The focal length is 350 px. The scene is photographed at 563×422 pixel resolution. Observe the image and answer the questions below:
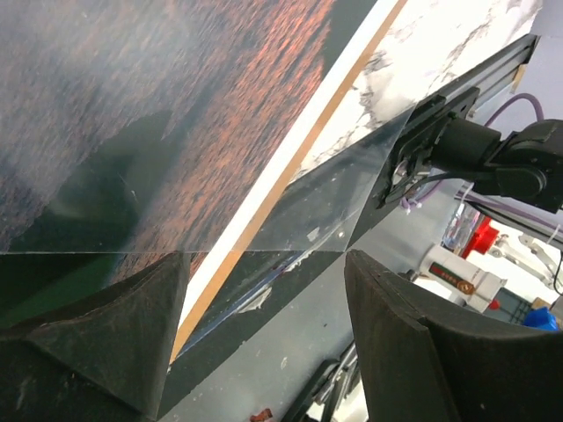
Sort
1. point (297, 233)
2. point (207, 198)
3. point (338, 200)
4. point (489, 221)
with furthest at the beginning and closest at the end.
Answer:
point (489, 221)
point (338, 200)
point (297, 233)
point (207, 198)

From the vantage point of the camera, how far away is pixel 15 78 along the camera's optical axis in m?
0.098

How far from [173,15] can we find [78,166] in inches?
2.52

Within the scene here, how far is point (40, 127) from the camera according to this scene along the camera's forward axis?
0.356 feet

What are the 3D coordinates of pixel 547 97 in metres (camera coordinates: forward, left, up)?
(0.570, -0.441, 0.198)

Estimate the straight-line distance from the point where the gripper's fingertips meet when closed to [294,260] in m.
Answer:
0.154

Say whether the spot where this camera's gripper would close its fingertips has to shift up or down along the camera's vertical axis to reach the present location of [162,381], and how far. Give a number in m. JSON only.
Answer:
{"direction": "down", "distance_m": 0.039}

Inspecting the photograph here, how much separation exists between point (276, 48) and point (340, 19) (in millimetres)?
49

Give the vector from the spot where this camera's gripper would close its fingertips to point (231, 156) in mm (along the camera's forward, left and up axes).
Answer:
(29, 21, 49)

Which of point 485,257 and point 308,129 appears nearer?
point 308,129

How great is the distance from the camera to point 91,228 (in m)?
0.140

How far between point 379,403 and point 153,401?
71 millimetres

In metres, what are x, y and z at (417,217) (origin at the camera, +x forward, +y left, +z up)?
(0.561, -0.218, -0.004)

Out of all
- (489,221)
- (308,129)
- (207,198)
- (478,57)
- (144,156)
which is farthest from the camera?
(489,221)

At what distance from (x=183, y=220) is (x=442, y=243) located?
2.853 feet

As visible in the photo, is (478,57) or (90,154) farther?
(478,57)

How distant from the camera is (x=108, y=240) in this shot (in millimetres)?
148

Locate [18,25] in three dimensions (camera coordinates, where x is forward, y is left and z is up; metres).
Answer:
(0.093, 0.072, 0.052)

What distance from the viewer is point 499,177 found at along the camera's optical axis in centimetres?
33.9

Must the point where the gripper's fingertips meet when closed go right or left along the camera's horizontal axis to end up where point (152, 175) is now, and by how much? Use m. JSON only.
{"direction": "left", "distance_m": 0.050}

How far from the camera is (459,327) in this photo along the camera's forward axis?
0.216 ft

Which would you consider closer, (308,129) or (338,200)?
(308,129)

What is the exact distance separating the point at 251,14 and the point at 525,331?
14.6 cm

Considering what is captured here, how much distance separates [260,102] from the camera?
17.4 cm

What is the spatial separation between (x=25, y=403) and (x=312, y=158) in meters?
0.208

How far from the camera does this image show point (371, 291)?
0.109m

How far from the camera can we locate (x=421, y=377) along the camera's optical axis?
7.2 centimetres
